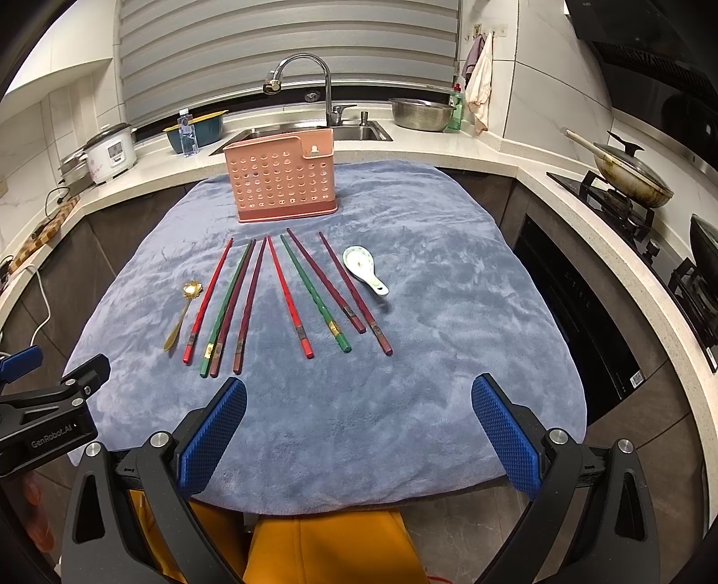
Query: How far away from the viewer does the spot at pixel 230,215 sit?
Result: 49.0 cm
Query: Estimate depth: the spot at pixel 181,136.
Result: 67.3 cm
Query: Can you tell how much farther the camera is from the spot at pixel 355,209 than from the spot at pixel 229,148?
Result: 10.1 cm
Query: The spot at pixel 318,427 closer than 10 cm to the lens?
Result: No
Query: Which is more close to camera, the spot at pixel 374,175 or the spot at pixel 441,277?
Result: The spot at pixel 441,277
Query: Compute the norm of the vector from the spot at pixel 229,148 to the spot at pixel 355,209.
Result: 24.7 cm
